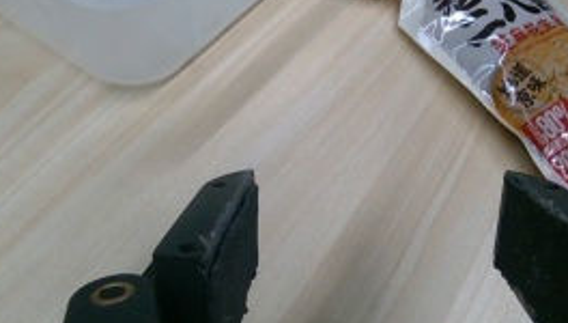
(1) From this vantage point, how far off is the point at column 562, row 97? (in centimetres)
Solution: That's 17.8 centimetres.
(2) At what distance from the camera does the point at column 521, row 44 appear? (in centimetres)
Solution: I'd say 19.1 centimetres.
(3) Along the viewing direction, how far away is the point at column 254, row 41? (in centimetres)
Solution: Depth: 20.8 centimetres.
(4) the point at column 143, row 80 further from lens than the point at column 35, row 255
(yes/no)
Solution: Yes
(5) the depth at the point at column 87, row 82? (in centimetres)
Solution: 19.1 centimetres.
